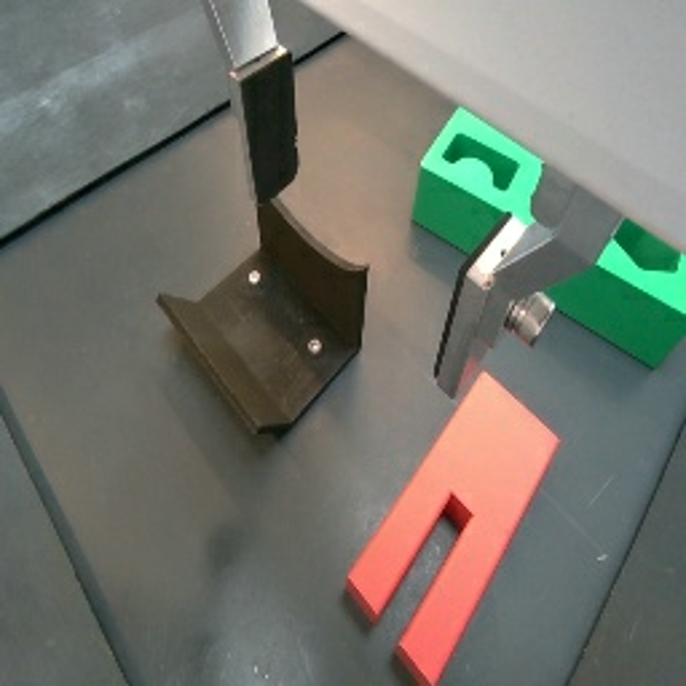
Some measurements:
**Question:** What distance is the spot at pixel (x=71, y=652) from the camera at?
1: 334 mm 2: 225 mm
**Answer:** 2

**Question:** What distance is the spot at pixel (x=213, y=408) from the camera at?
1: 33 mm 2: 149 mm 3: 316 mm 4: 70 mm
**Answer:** 3

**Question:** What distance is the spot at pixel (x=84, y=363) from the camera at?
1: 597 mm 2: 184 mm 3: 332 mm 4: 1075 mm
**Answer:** 3

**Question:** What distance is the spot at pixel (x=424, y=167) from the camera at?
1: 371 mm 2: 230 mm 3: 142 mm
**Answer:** 1

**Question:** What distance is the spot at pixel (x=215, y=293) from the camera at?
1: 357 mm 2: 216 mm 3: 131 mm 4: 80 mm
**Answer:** 1

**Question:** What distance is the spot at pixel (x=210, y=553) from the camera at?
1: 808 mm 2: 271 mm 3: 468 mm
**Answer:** 2

